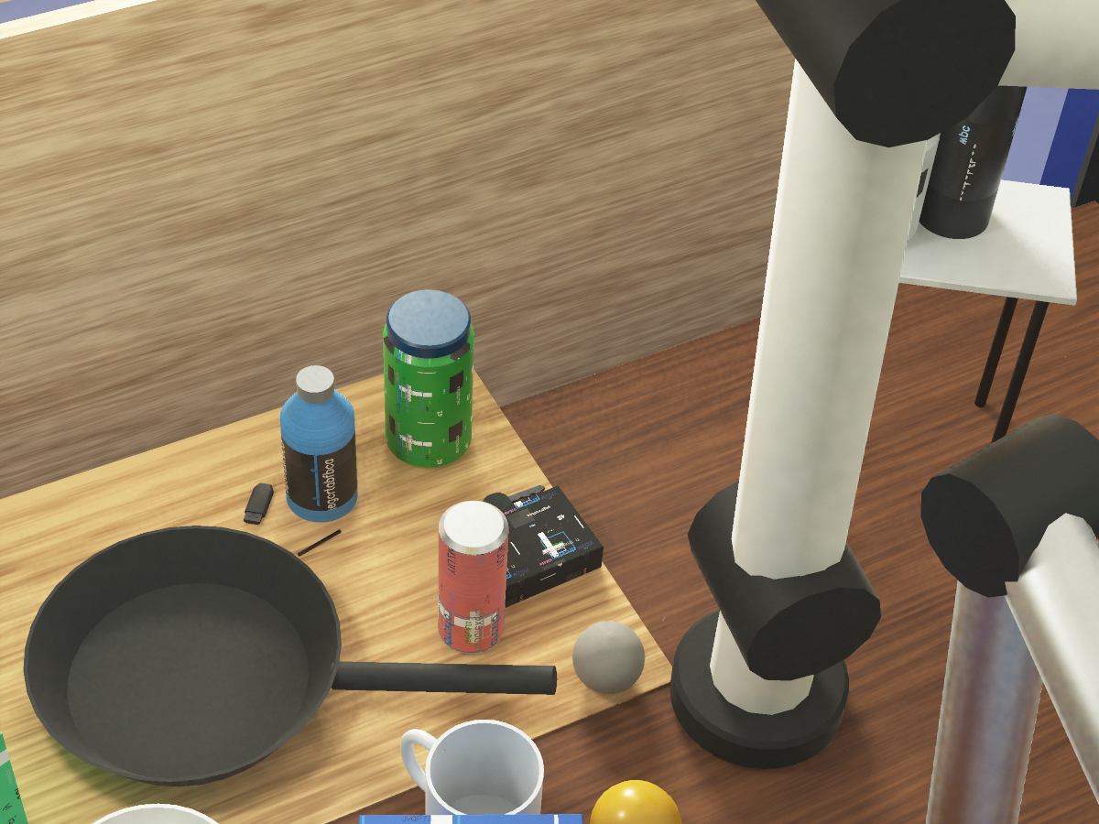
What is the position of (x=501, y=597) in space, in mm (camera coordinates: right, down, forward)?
(-37, 144, 1503)

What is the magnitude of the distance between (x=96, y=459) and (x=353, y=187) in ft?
1.28

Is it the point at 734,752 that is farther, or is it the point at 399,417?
the point at 399,417

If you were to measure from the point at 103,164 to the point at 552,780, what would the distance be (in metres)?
0.69

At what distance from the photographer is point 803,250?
3.710 ft

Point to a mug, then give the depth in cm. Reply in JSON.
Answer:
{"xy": [477, 769], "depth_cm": 142.4}

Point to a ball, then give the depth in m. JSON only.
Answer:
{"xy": [608, 657], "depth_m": 1.481}

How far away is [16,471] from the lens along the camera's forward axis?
1926mm

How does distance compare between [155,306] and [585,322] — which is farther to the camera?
[585,322]

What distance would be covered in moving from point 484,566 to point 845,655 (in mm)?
276

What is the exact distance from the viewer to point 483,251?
203.1cm

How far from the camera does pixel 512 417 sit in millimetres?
1720

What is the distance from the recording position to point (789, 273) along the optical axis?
1.15 meters

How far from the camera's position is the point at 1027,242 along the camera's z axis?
1.53 m

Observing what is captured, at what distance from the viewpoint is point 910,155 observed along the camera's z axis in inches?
42.42

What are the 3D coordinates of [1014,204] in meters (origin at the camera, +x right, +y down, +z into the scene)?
(0.377, -0.168, 1.566)

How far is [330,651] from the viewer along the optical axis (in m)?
1.49

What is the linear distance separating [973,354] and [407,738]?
704mm

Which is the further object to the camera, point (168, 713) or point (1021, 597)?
point (168, 713)
